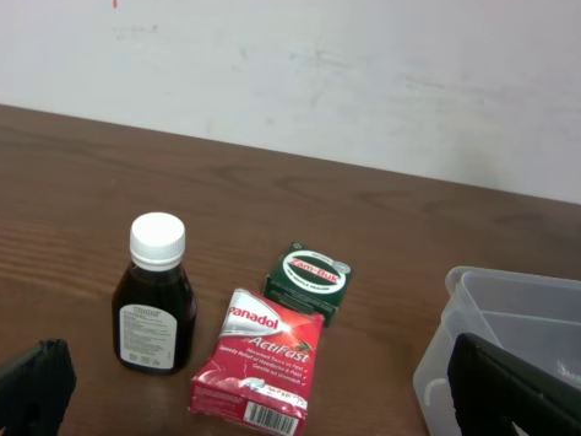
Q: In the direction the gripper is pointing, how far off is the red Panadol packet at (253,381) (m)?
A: 0.099 meters
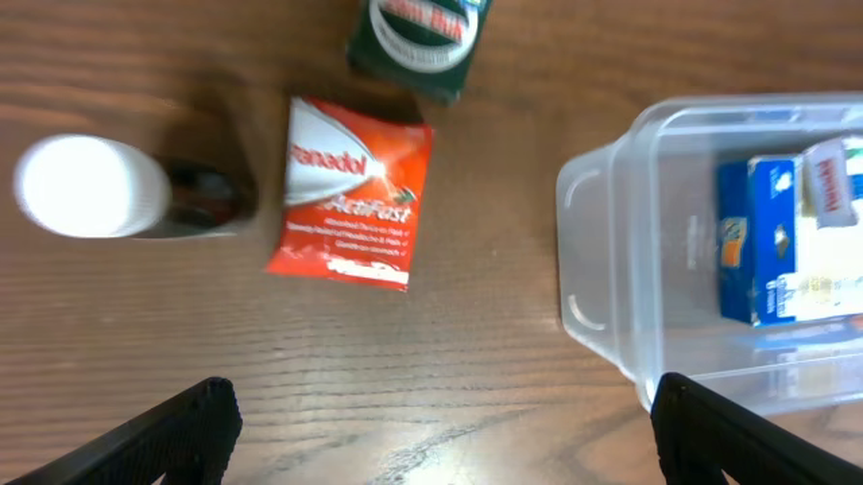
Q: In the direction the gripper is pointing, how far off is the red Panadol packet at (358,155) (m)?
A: 0.135 meters
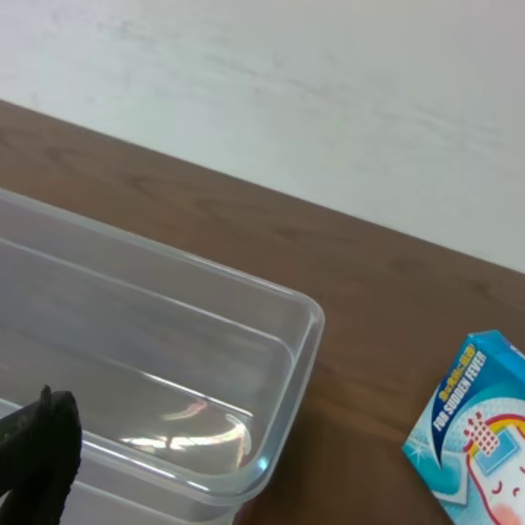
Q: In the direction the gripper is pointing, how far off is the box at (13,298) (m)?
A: 0.191 meters
